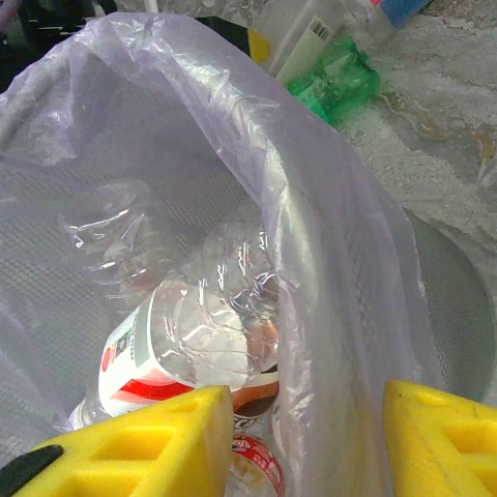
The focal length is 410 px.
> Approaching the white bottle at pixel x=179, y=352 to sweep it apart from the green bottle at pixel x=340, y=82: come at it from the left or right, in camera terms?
right
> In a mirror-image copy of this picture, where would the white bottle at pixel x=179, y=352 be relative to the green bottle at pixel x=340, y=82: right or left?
right
